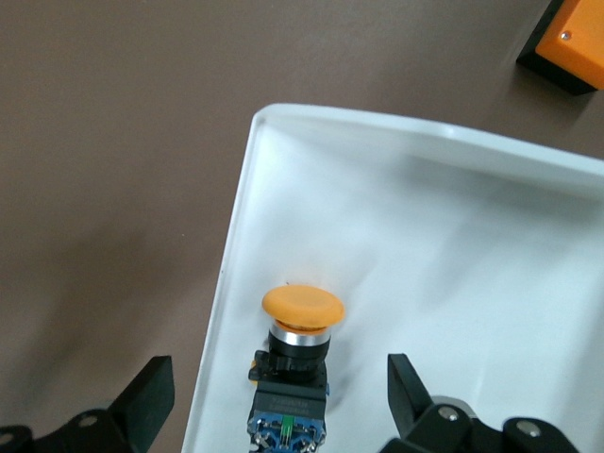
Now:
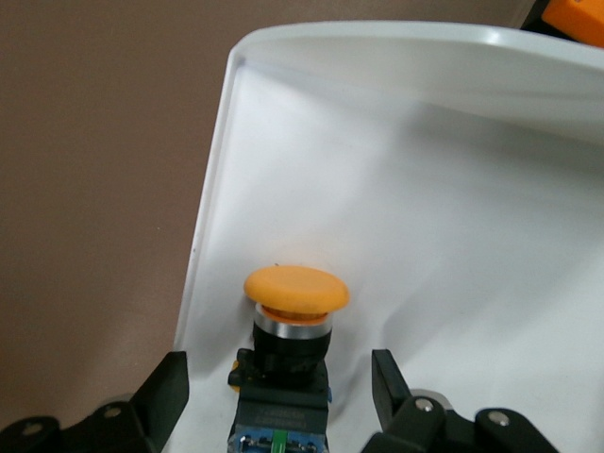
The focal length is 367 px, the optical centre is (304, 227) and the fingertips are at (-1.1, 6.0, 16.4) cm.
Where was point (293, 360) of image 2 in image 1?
[299, 361]
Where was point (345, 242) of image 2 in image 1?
[346, 264]
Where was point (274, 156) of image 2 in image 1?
[290, 195]
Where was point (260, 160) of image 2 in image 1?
[278, 199]
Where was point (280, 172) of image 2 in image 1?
[295, 208]
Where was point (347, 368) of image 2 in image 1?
[344, 368]
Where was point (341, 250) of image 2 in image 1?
[342, 271]
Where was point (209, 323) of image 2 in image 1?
[233, 329]
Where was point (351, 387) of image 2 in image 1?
[347, 383]
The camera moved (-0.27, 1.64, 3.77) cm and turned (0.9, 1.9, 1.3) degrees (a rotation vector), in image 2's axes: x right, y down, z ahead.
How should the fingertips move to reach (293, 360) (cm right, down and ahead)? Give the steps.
Match in image 1: (299, 361)
Lens distortion: small
Corrected for the turn = (299, 361) rotated by (-0.9, -1.9, -1.3) degrees = (290, 368)
Shift in y = 368 - 360 = 8 px, too small to triangulate
Depth ≈ 13.7 cm
Right of the camera = (x - centre x) * depth / focal length = (293 - 304) * 13.7 / 367 = -0.4 cm
Down from the camera = (y - centre y) * depth / focal length = (360 - 227) * 13.7 / 367 = 5.0 cm
From the fingertips = (right, down, depth) - fingertips = (-0.4, 5.0, 13.7) - (-1.1, 6.0, 16.4) = (0.7, -1.0, -2.7) cm
Would the fingertips close on that exact spot? maybe
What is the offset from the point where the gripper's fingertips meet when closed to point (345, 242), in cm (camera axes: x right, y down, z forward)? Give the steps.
Match in image 1: (346, 264)
Lens distortion: small
Corrected for the turn = (346, 264) rotated by (-0.9, -1.9, -1.3) degrees = (335, 269)
Shift in y = 269 - 242 = 27 px
Pixels from centre = 269 - 227 = 42 px
Depth = (focal length * move down - pixels from centre * move ahead) / shift = (367 * 1.64 - 42 * 3.77) / 27 = (601.88 - 158.34) / 27 = 443.54 / 27 = 16.4 cm
Right of the camera = (x - centre x) * depth / focal length = (345 - 304) * 16.4 / 367 = 1.8 cm
Down from the camera = (y - centre y) * depth / focal length = (242 - 227) * 16.4 / 367 = 0.7 cm
From the fingertips = (right, down, depth) - fingertips = (1.8, 0.7, 16.4) - (-1.1, 6.0, 16.4) = (2.9, -5.3, 0.0) cm
Would the fingertips close on that exact spot? no
